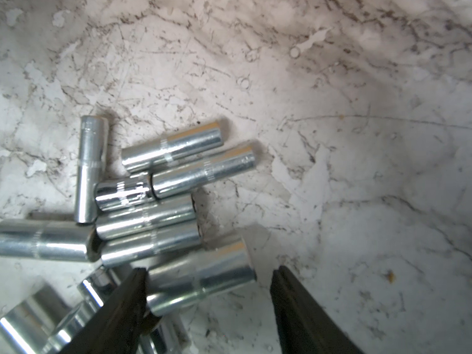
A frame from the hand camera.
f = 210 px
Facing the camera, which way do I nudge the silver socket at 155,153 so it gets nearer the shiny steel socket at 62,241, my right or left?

right

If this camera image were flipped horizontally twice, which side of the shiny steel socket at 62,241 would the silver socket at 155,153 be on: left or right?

right

